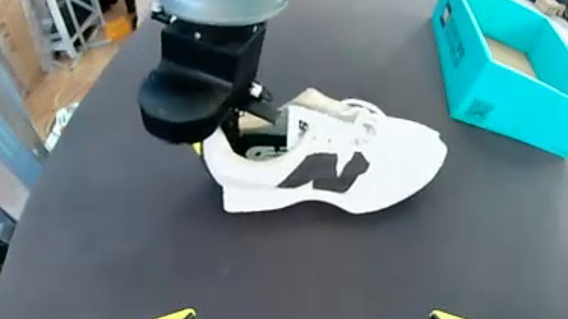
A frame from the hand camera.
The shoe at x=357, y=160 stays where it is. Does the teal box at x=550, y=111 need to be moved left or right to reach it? Left
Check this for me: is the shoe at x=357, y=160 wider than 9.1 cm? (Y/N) Y
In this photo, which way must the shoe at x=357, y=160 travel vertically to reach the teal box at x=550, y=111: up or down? Up
